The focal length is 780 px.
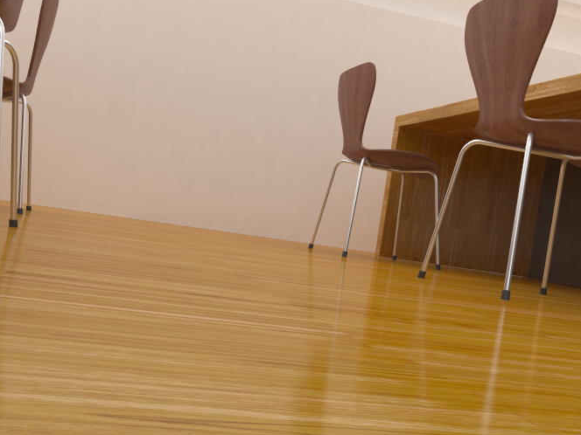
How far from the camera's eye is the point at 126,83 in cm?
356

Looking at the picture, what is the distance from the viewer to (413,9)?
4.15 metres

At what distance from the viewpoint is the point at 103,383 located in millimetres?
389

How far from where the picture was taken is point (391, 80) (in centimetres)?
390

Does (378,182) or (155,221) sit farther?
(378,182)

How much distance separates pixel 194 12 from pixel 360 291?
8.78 ft

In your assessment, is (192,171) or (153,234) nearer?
(153,234)

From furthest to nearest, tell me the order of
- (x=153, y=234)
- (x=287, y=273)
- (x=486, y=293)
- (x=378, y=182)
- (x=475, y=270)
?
(x=378, y=182) > (x=475, y=270) > (x=153, y=234) > (x=486, y=293) > (x=287, y=273)

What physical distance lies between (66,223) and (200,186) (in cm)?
156

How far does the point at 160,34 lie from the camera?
3594 millimetres

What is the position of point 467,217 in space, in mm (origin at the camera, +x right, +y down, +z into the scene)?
(775, 2, 3393)

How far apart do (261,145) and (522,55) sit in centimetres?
214

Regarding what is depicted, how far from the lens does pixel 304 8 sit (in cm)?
377

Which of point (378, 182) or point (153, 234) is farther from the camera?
point (378, 182)

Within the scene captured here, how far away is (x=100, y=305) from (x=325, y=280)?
74 cm

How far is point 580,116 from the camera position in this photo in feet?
8.08

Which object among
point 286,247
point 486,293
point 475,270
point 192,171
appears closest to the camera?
point 486,293

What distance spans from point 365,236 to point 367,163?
3.60 feet

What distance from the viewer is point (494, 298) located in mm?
1586

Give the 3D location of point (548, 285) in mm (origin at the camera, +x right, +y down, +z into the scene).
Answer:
(960, 253, 2883)

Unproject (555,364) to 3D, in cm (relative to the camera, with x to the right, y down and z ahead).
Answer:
(24, 14, 71)

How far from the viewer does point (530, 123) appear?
1688 mm

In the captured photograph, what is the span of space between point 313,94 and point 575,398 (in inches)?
131
